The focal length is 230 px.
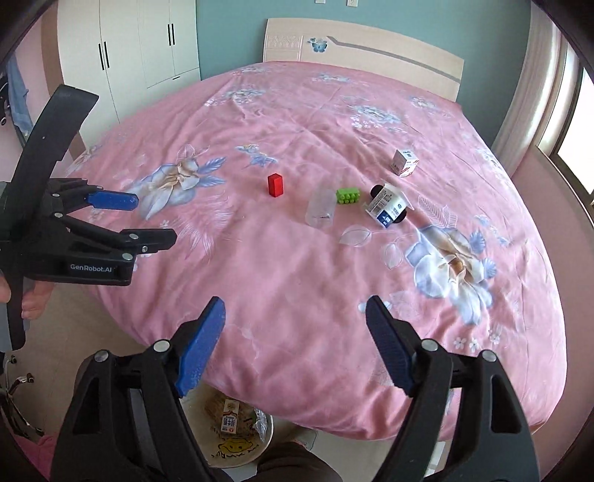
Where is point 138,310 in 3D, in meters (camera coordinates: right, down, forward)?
(-0.244, 0.106, 0.283)

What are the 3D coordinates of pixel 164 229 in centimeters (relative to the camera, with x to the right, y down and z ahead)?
(-10.7, -1.1, 16.5)

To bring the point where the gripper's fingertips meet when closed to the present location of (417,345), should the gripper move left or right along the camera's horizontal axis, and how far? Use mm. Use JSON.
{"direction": "right", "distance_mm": 47}

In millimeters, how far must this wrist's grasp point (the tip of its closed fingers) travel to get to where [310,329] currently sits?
160

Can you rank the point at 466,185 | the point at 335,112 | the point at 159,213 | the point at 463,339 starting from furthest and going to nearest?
the point at 335,112 > the point at 466,185 > the point at 159,213 > the point at 463,339

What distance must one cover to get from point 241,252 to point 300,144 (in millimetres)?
369

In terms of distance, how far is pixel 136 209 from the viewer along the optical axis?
1.292 ft

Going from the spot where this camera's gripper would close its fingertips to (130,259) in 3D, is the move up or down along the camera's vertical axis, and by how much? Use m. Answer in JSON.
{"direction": "up", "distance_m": 0.027}

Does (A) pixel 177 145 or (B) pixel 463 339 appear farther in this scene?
(A) pixel 177 145

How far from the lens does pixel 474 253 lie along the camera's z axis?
0.358 m

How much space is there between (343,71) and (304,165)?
150.3cm

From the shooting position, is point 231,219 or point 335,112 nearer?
point 231,219

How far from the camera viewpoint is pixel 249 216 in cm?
38.8

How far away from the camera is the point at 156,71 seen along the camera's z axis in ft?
4.646

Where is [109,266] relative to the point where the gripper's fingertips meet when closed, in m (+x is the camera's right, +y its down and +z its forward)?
(-0.109, -0.023, -0.029)

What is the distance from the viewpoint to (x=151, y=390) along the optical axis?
1.98 inches

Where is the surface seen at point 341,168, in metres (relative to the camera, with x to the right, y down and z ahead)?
(0.107, -0.171, 0.499)

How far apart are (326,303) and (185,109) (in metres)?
0.946

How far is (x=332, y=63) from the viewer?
59.79 inches

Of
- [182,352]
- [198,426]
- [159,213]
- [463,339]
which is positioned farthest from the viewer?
[198,426]

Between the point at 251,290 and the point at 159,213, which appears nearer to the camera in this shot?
the point at 251,290

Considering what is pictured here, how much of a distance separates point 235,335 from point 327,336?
116 millimetres

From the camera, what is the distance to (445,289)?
0.312m

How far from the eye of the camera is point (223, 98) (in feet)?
2.766

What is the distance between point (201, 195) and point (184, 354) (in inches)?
15.56

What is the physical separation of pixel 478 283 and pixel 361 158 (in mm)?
402

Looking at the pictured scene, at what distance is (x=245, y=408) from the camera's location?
0.590 meters
